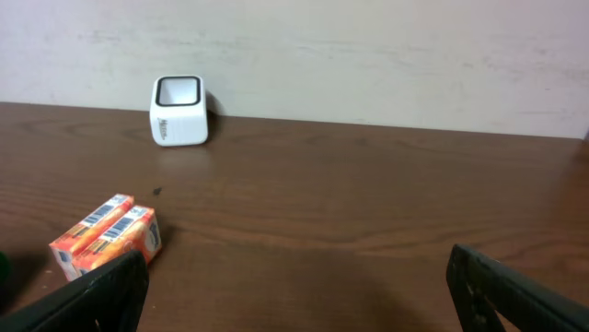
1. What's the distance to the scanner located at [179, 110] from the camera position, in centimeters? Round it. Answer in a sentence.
In this image, the depth of the scanner located at [179, 110] is roughly 48 cm.
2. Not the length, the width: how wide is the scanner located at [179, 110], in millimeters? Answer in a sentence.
Side to side, the width of the scanner located at [179, 110] is about 88 mm.
